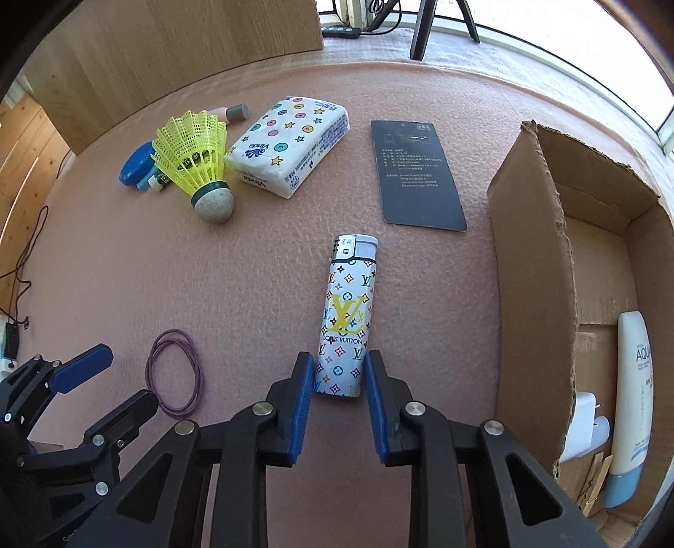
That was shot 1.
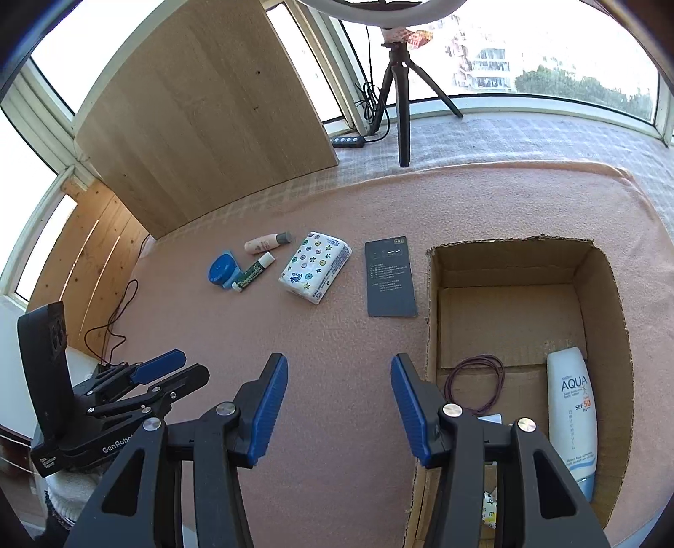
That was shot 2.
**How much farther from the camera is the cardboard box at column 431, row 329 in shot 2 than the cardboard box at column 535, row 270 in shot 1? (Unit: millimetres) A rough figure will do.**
92 mm

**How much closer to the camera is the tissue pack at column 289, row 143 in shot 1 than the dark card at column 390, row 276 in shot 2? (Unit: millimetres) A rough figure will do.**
142 mm

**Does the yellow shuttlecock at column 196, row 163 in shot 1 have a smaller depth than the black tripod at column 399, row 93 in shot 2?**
Yes

